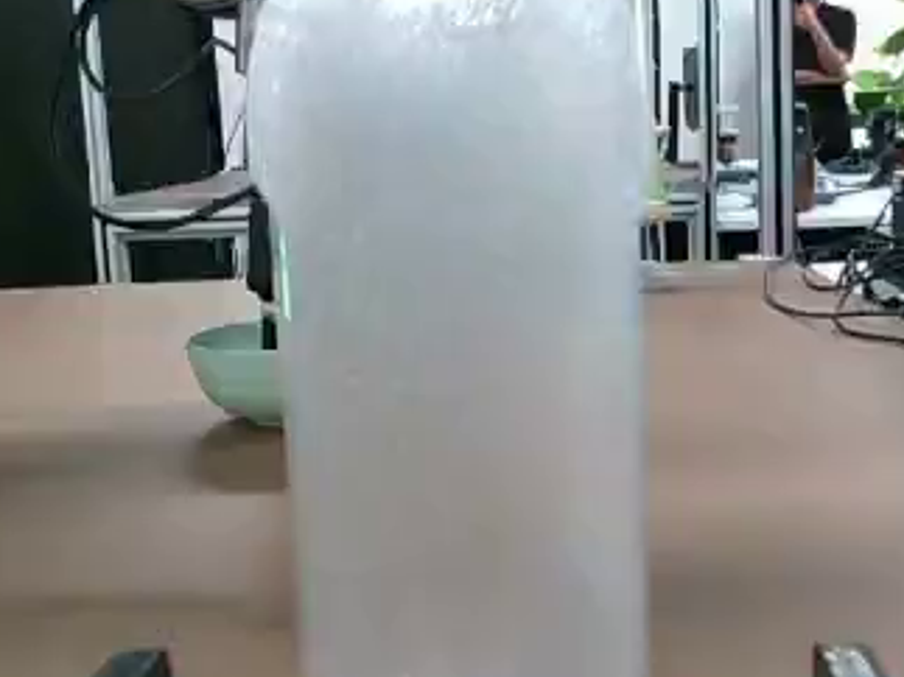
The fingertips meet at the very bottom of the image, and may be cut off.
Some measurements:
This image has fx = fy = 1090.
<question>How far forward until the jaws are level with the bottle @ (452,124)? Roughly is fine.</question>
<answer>0.06 m</answer>
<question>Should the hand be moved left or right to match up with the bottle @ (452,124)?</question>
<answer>left</answer>
